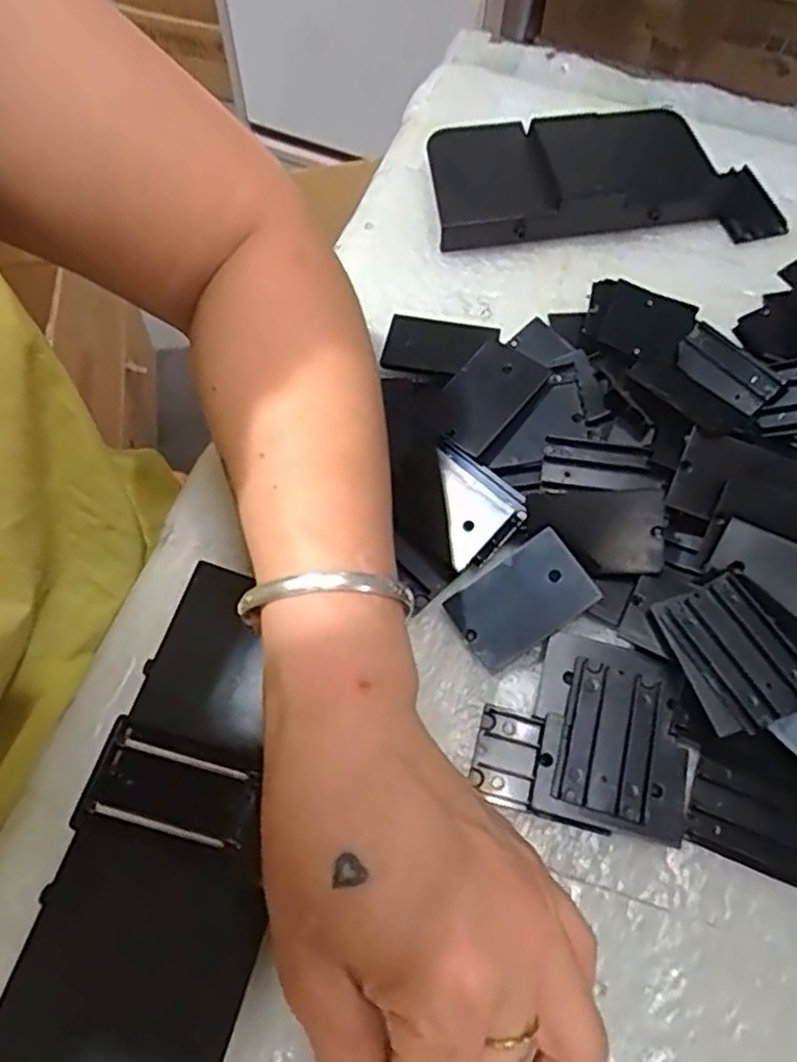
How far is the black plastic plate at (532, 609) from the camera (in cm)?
29.2
